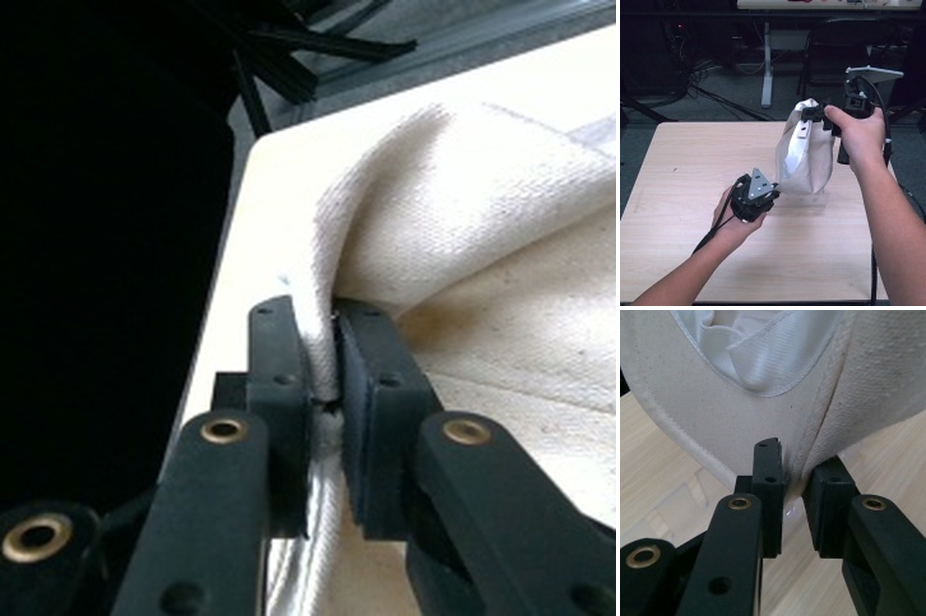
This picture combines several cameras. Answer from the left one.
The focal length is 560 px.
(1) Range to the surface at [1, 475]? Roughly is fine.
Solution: 106 cm.
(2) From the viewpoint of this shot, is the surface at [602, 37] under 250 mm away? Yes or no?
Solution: No.
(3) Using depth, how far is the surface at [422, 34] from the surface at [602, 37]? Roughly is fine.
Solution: 105 cm.
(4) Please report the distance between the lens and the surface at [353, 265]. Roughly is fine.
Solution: 13 cm.
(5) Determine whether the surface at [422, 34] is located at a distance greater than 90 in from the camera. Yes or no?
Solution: No.
